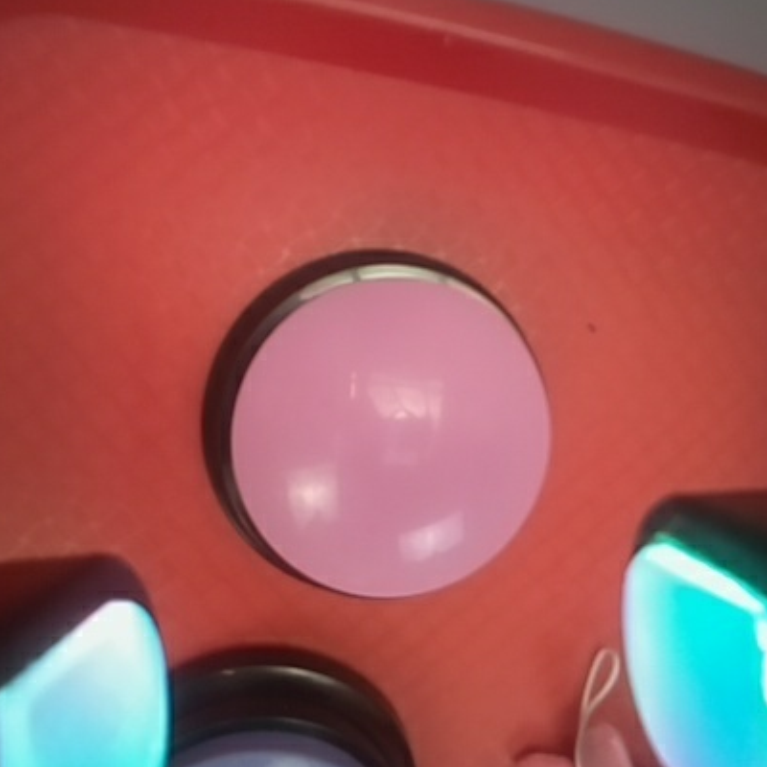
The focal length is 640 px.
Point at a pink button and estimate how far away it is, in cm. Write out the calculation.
Pixel: (386, 430)
Edge pixels: (204, 423), (551, 423)
Size in the image = 551 - 204 = 347 px
True size: about 7.8 cm
Depth = focal length * true size / size in the image = 640 * 7.8 / 347 = 14.4 cm
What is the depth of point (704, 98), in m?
0.166
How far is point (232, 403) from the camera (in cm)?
13.2
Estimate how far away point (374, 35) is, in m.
0.152
